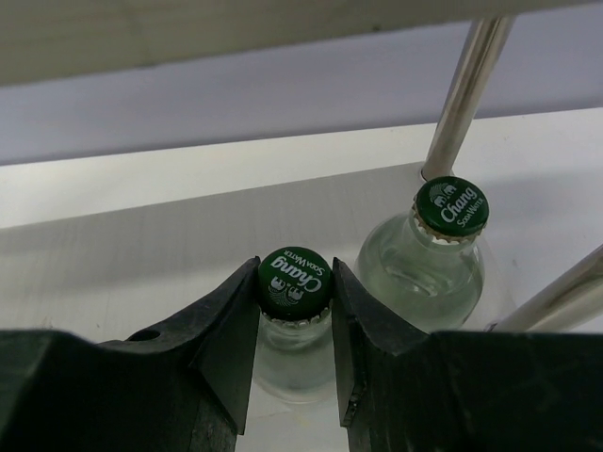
The depth of point (x=438, y=234) is 131 millimetres.
The depth of point (x=491, y=112) is 487 millimetres.
The depth of point (x=484, y=78) is 243 millimetres.
The depth of point (x=40, y=108) is 406 millimetres.
The depth of point (x=117, y=218) is 341 millimetres.
